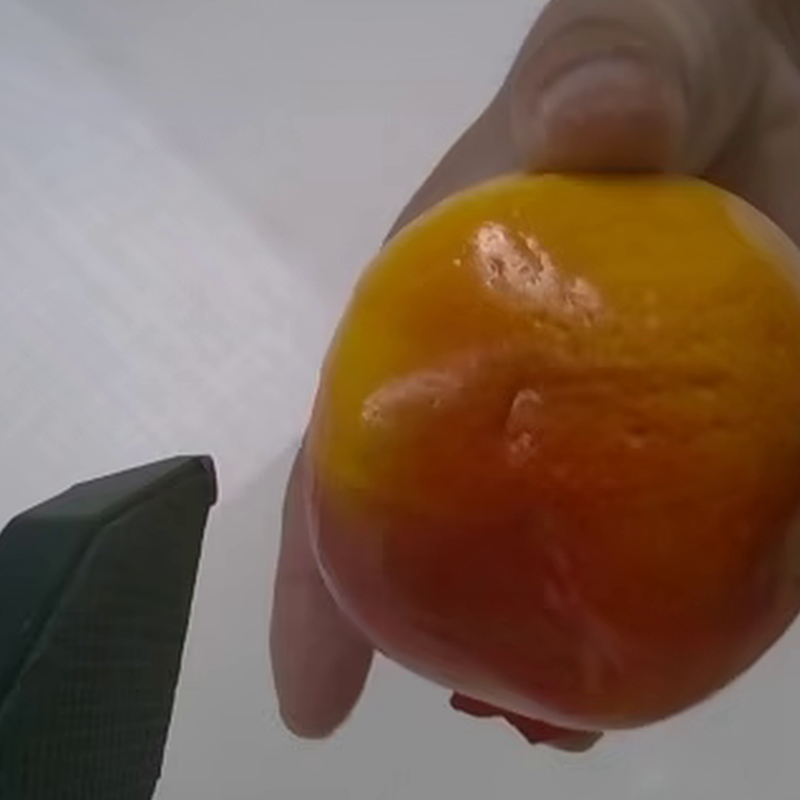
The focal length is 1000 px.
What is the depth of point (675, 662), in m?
0.097
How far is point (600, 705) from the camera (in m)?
0.100
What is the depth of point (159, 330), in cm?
49.7
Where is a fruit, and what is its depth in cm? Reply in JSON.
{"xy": [572, 438], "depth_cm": 9.4}
